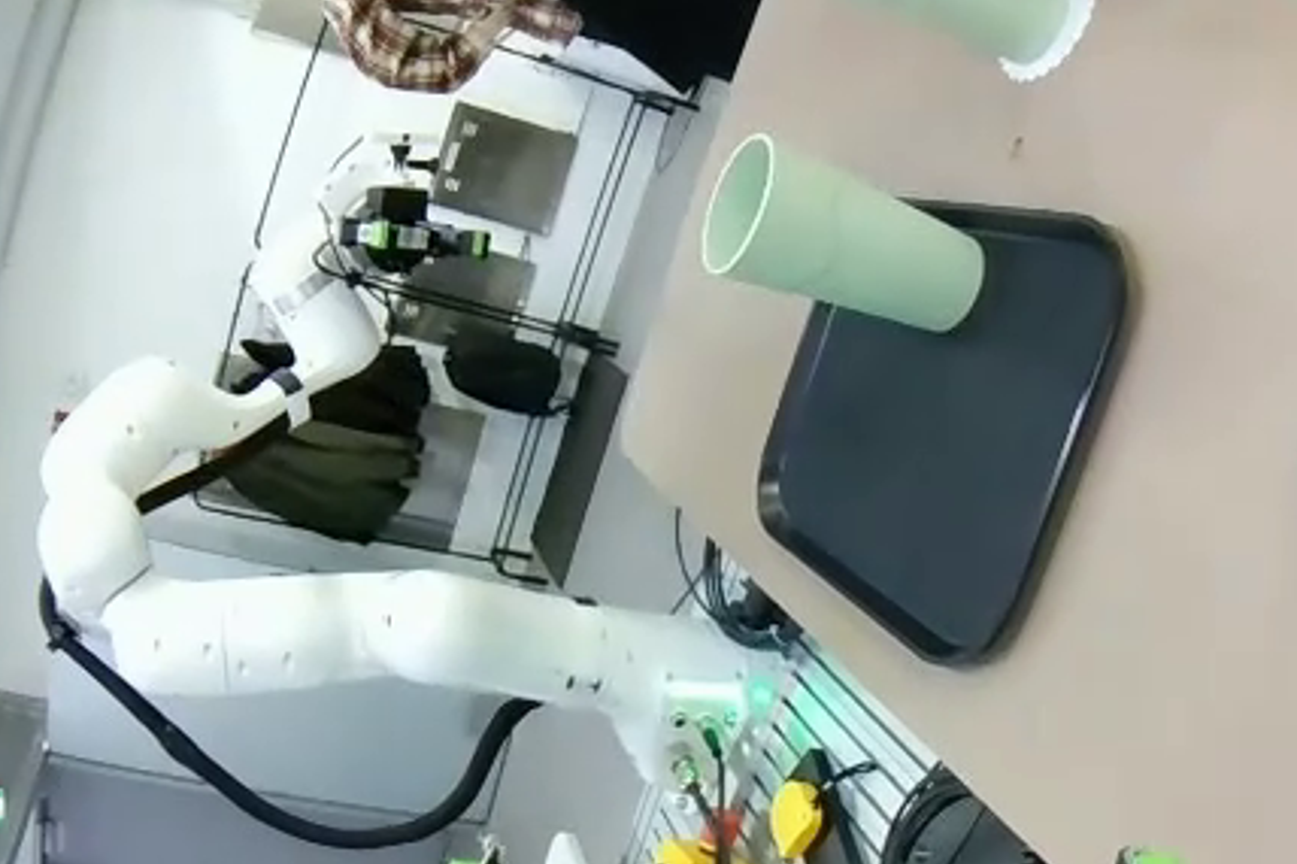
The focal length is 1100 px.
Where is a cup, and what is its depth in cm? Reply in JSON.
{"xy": [795, 222], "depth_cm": 58.0}
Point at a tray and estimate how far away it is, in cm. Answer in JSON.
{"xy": [922, 456], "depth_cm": 68.0}
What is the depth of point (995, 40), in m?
0.629
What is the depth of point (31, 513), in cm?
377.1
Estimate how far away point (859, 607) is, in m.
0.688
